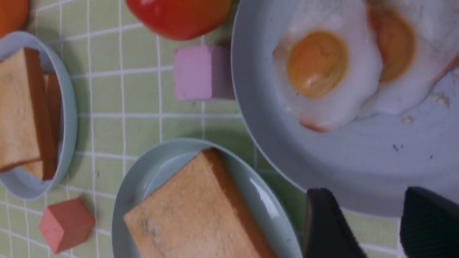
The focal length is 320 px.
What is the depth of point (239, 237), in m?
0.226
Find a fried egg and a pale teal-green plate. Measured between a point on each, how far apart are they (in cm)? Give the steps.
Fried egg: at (327, 60), depth ≈ 19.4 cm
Pale teal-green plate: at (160, 163), depth ≈ 28.0 cm
Offset in the image plane ≈ 13.9 cm
Depth offset = 28.0 − 19.4 = 8.6 cm
Distance = √(offset in the image plane² + depth offset²) = √(13.9² + 8.6²) = 16.3 cm
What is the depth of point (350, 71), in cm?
18.7
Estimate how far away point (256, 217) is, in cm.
23.7
